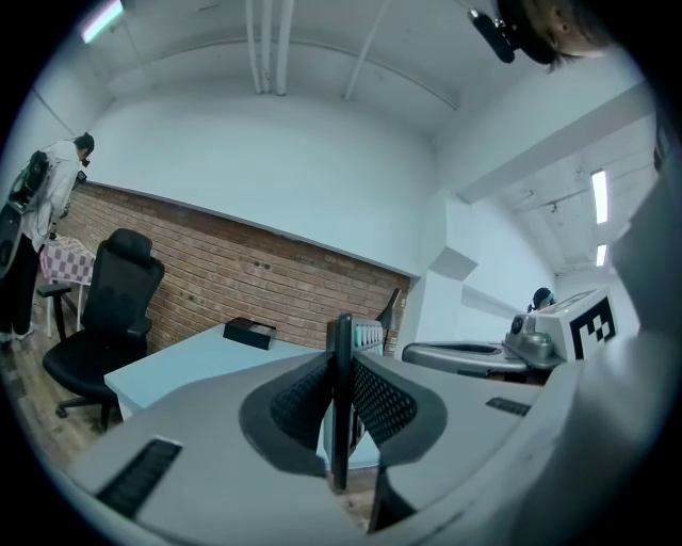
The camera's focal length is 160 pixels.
the surface at column 337, row 245 range from camera (centimeters) = 96.0
the surface at column 470, row 372 range from camera (centimeters) = 8.4
the surface at column 295, row 249 range from camera (centimeters) = 102.2
the surface at column 378, row 239 range from camera (centimeters) = 104.6
the surface at column 368, row 134 range from camera (centimeters) = 116.4
